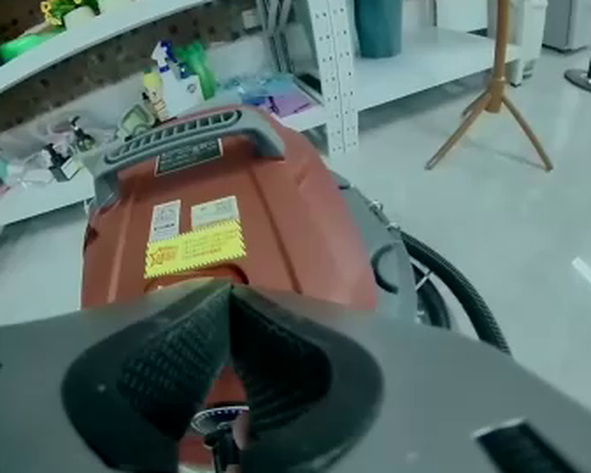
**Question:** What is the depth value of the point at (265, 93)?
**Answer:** 718 millimeters

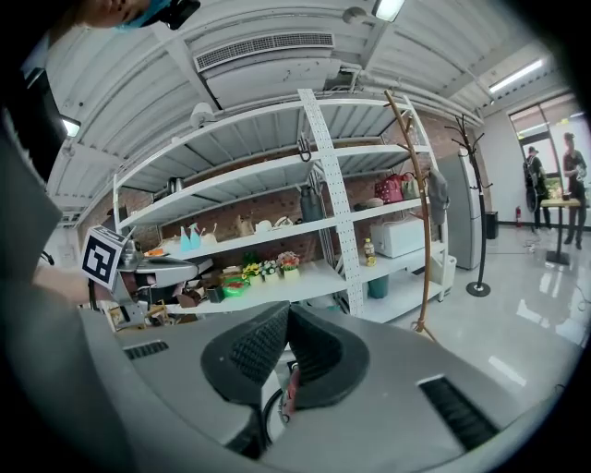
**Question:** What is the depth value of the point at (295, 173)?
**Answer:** 1000 millimeters

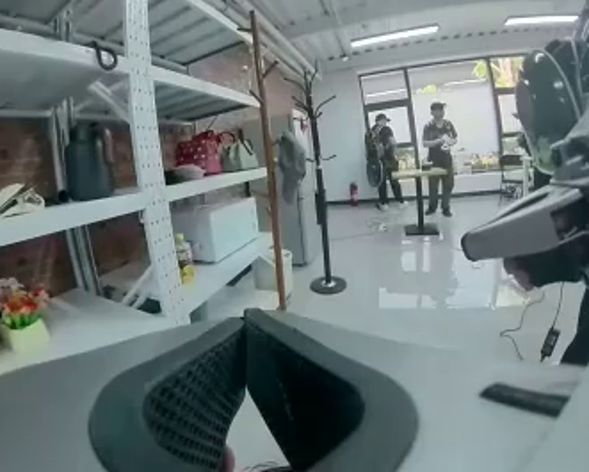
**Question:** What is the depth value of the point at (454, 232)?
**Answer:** 3183 millimeters

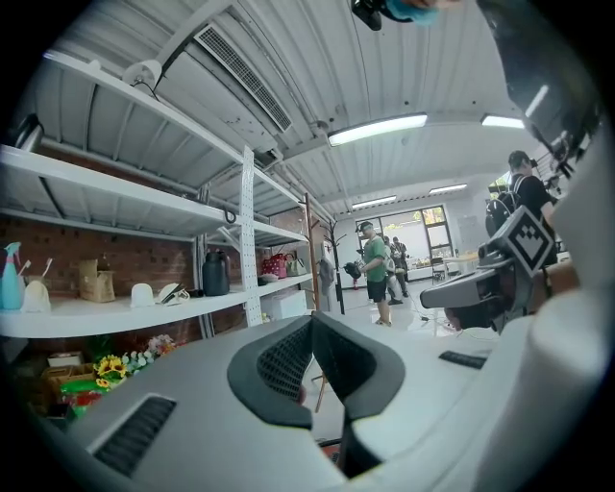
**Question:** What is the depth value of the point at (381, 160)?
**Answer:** 2428 millimeters

